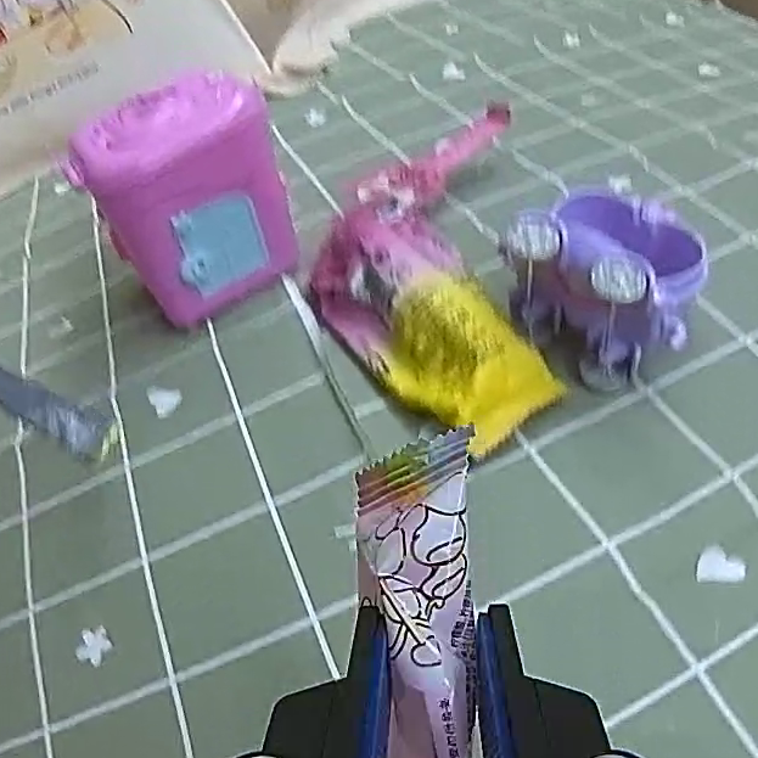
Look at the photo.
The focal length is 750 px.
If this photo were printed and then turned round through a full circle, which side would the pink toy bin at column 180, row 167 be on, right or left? left
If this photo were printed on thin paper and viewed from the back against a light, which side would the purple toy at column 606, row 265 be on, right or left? left
